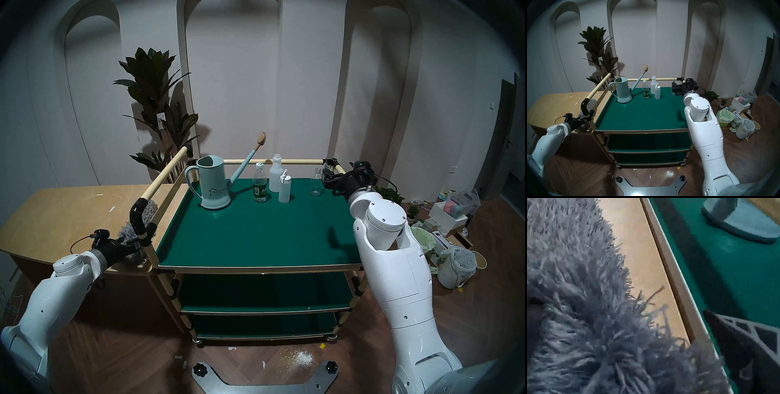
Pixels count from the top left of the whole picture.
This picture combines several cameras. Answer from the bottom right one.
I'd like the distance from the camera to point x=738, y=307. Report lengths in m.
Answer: Estimated at 0.231 meters.
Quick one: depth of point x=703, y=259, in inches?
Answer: Point x=703, y=259 sits about 11.1 inches away.
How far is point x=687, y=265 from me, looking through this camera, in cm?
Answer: It's roughly 26.2 centimeters from the lens.
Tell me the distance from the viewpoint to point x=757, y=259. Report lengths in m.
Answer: 0.328 meters from the camera.
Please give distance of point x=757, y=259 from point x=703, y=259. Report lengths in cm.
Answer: That's roughly 9.7 centimeters.
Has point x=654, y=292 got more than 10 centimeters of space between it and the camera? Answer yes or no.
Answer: Yes
